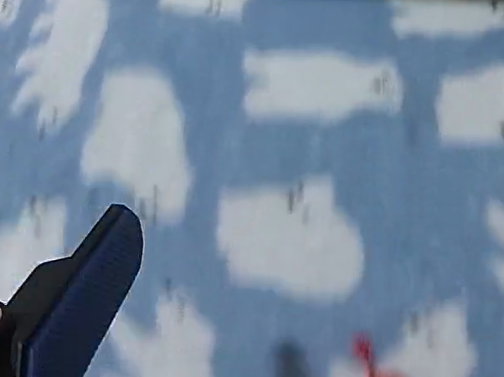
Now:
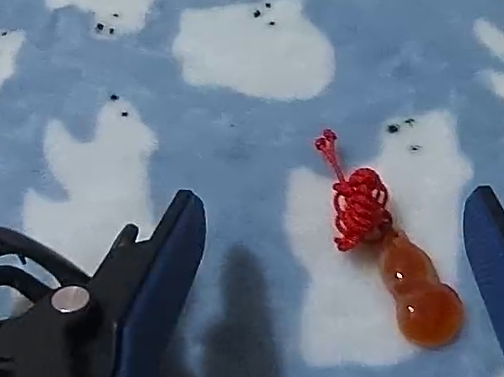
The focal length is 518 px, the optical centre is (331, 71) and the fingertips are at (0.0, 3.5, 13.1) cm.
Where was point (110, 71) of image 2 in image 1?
[160, 262]
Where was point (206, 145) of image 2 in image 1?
[258, 341]
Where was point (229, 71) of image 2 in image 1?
[273, 266]
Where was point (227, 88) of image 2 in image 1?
[272, 282]
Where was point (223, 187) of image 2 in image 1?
out of view
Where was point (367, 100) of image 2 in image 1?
[394, 296]
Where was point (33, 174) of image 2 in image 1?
[107, 368]
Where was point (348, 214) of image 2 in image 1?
out of view
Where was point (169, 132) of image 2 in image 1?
[225, 327]
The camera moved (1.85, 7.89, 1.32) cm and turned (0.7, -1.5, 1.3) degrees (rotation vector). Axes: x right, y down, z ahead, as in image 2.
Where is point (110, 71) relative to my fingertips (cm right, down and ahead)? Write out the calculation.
Same point in image 1: (160, 262)
Lens distortion: too large to triangulate
Estimated depth ≈ 17.3 cm
Right of the camera ≈ -7.9 cm
Down from the camera ≈ 0.0 cm
Offset = (right, down, depth) − fingertips = (-7.9, 0.0, 17.3) − (0.0, 3.5, 13.1) = (-7.9, -3.5, 4.2) cm
Would closing now pinch that exact spot? no
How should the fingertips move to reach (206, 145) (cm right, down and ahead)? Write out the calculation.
Same point in image 1: (258, 341)
Lens distortion: too large to triangulate
Estimated depth ≈ 15.6 cm
Right of the camera ≈ -3.9 cm
Down from the camera ≈ 2.3 cm
Offset = (right, down, depth) − fingertips = (-3.9, 2.3, 15.6) − (0.0, 3.5, 13.1) = (-3.9, -1.2, 2.5) cm
Would closing now pinch that exact spot? no
